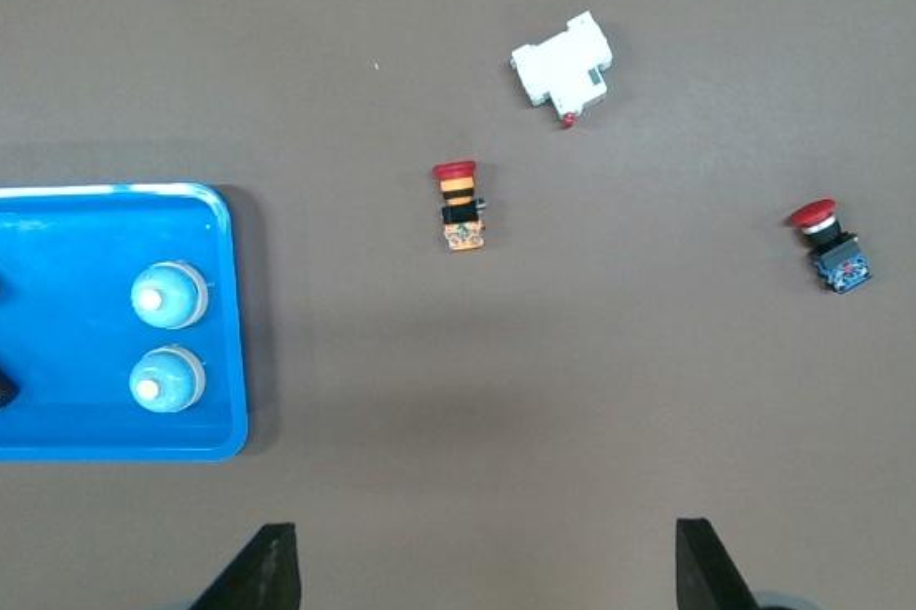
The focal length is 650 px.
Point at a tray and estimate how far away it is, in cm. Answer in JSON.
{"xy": [72, 245], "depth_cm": 62.1}
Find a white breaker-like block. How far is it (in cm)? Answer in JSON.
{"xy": [561, 70], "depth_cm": 53.7}
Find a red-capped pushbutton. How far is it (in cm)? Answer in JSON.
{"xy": [818, 211], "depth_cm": 54.5}
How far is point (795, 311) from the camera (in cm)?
58.6
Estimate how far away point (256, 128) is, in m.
0.595
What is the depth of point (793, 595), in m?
0.623
